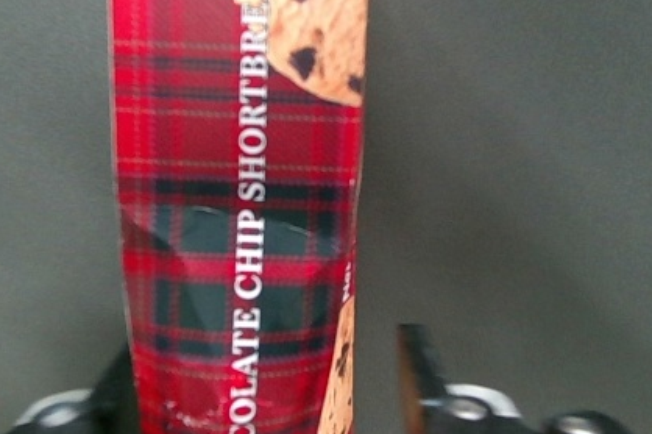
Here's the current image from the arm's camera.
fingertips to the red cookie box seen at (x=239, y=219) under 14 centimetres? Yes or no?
Yes.

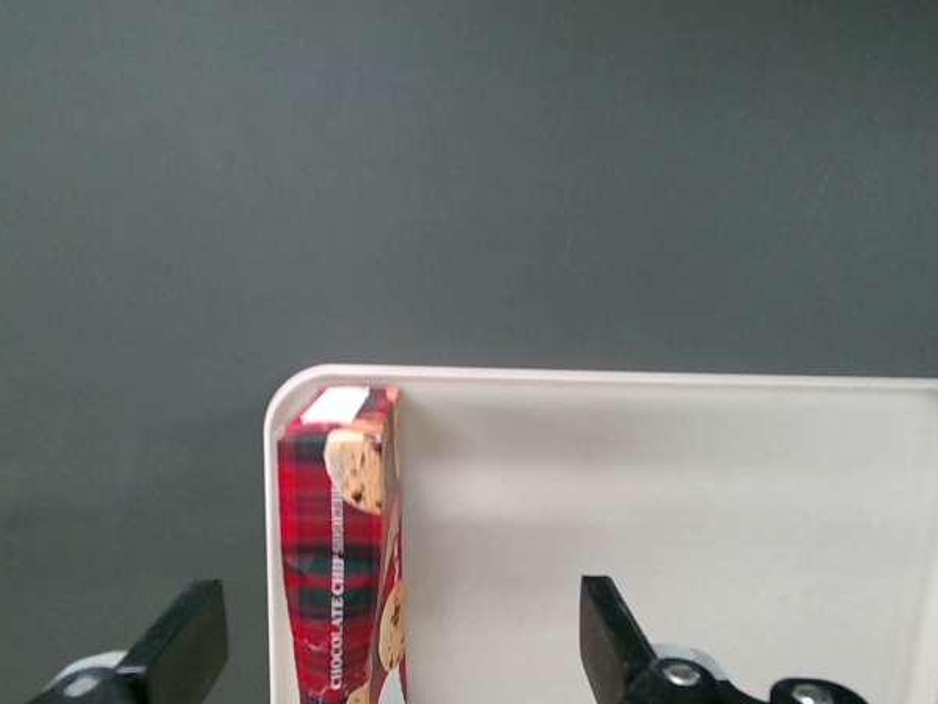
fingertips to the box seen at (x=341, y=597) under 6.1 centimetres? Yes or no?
Yes.

